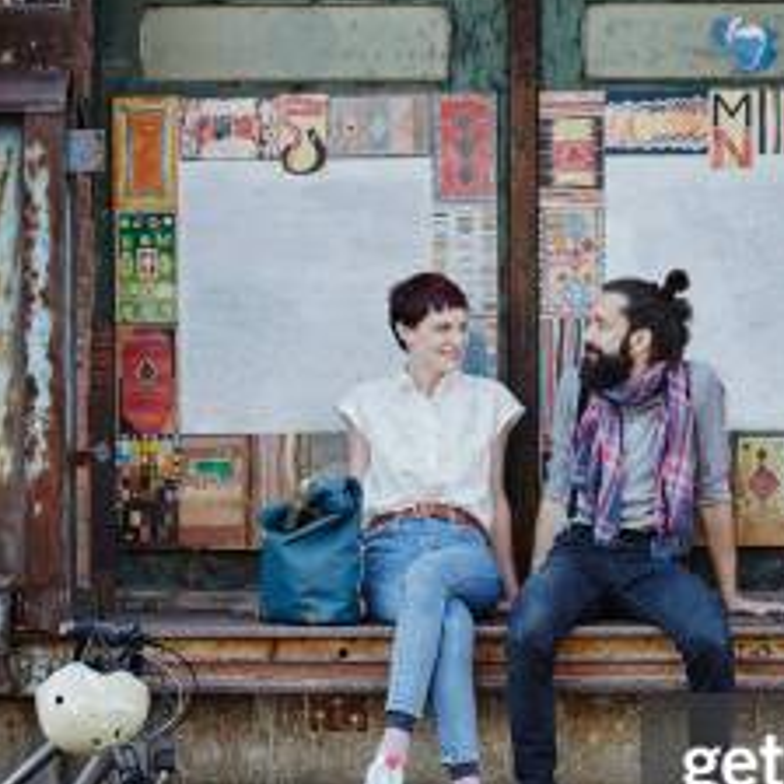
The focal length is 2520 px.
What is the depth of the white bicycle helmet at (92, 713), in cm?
663.7
